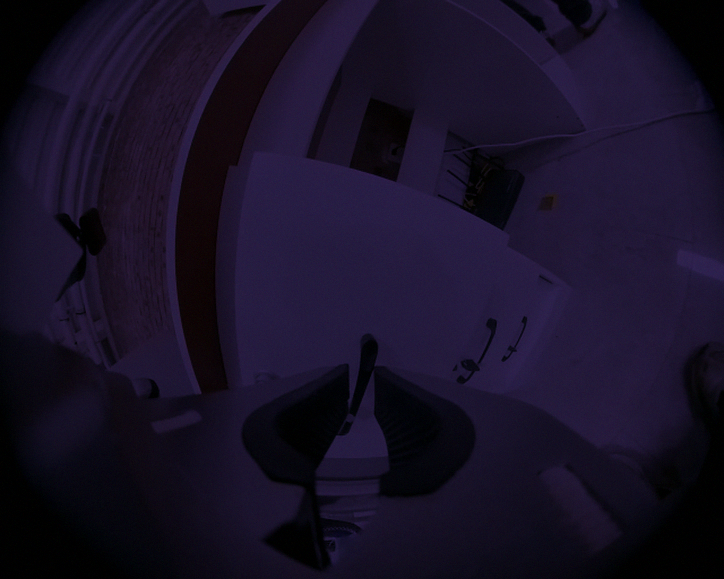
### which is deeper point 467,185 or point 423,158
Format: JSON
{"result": "point 467,185"}

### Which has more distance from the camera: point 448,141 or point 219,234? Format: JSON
{"result": "point 448,141"}

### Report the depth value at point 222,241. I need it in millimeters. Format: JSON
{"result_mm": 160}

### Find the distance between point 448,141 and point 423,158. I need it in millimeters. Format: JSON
{"result_mm": 186}

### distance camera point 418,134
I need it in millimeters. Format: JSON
{"result_mm": 520}

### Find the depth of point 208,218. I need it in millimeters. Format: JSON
{"result_mm": 135}

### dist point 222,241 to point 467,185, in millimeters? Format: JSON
{"result_mm": 951}

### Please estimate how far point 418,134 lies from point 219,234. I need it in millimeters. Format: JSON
{"result_mm": 738}

